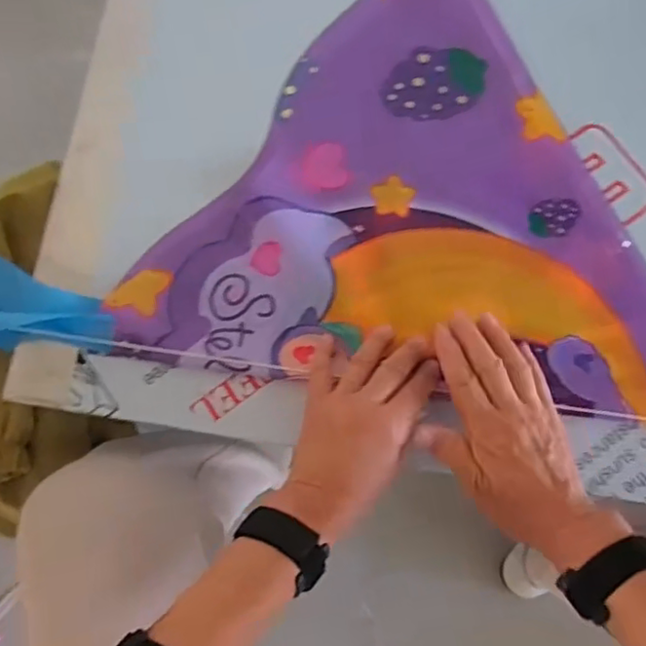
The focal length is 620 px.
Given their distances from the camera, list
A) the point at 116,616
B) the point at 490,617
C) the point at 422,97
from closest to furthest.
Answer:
the point at 116,616
the point at 422,97
the point at 490,617

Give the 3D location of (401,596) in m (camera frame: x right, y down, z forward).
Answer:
(0.113, 0.394, 0.849)

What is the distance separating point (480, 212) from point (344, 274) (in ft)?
0.421

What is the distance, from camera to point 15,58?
1.594 metres

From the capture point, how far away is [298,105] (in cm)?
56.2

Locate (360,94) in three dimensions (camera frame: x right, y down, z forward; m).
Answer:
(0.033, -0.198, 0.562)

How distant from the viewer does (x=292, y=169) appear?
540 millimetres

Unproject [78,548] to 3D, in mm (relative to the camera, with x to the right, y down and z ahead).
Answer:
(-177, 164, 440)

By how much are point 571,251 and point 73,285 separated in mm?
424

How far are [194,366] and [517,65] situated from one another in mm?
381

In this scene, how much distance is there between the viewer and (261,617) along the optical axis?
37.2 cm

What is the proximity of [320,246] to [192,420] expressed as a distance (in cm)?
17.8

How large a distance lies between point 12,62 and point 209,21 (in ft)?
3.980

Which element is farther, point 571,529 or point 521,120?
point 521,120

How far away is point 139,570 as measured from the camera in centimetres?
44.6

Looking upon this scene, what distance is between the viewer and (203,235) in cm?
53.2

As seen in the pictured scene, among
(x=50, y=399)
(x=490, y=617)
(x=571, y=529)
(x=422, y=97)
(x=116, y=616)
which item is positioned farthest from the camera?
(x=490, y=617)

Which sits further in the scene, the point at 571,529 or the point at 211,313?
the point at 211,313

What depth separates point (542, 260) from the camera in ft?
1.654

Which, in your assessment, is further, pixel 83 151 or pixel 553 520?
pixel 83 151

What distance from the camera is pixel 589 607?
0.365m

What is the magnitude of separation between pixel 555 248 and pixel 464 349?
13.9 cm

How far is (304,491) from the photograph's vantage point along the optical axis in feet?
1.370
